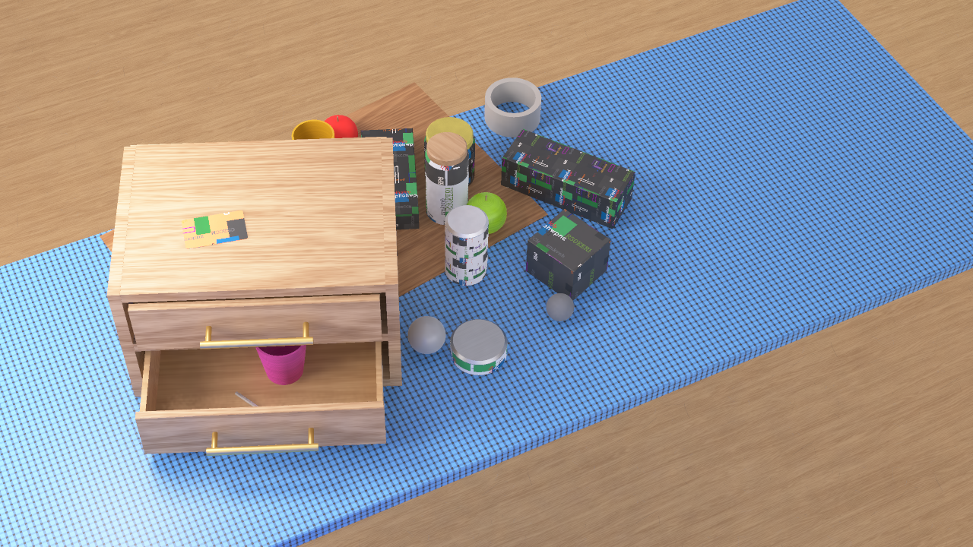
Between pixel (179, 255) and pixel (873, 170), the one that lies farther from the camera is pixel (873, 170).
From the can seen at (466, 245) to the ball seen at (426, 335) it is 0.15 m.
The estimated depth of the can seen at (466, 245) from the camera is 2.29 m.
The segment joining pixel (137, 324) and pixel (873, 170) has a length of 1.24 m.
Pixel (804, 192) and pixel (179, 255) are 1.04 m apart.
